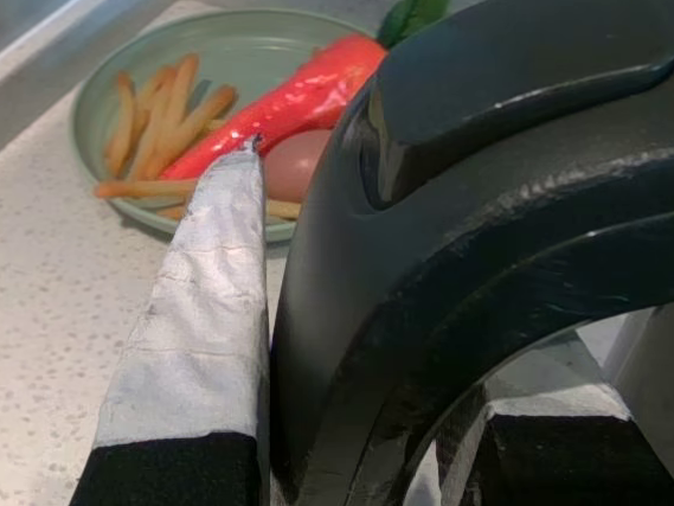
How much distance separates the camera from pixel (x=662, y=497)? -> 7.8 cm
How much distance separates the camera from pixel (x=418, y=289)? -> 7.8 cm
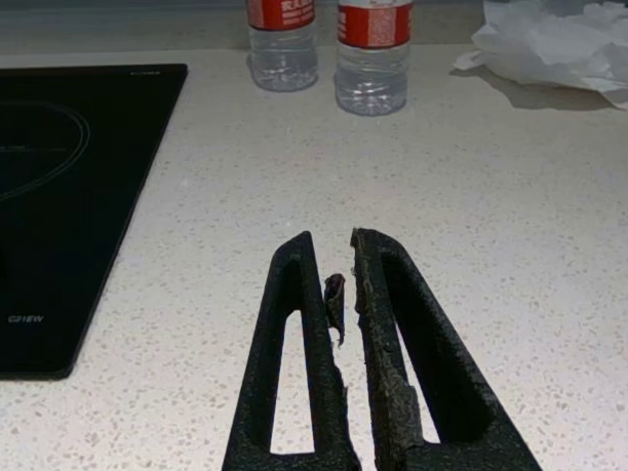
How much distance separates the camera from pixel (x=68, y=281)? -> 40.3 cm
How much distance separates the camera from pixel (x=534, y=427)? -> 31.9 cm
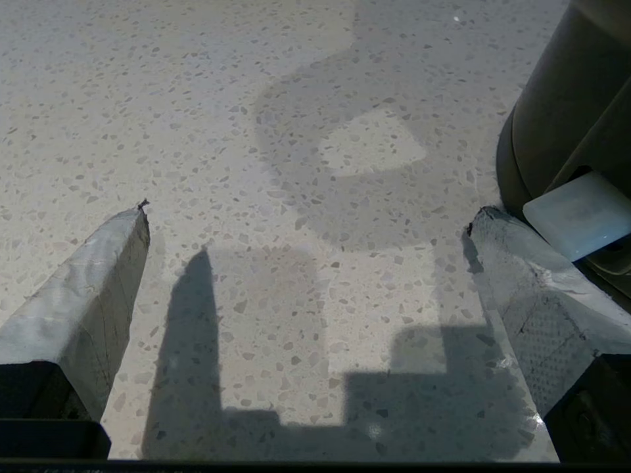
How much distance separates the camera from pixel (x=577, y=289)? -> 9.8 cm
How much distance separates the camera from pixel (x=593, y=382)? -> 8.2 cm
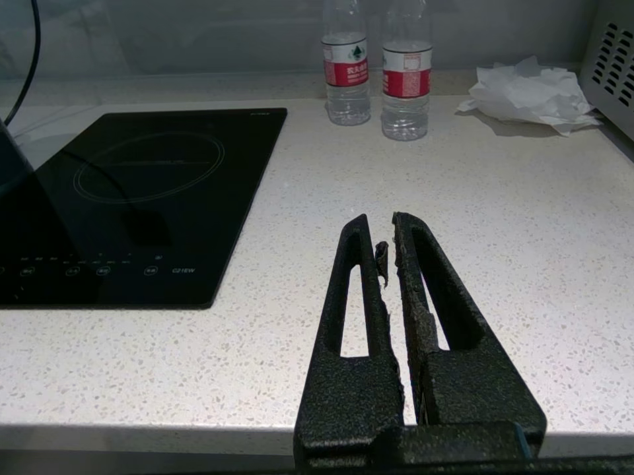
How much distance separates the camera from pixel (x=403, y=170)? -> 51.3 cm
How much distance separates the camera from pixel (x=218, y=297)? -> 37.4 cm
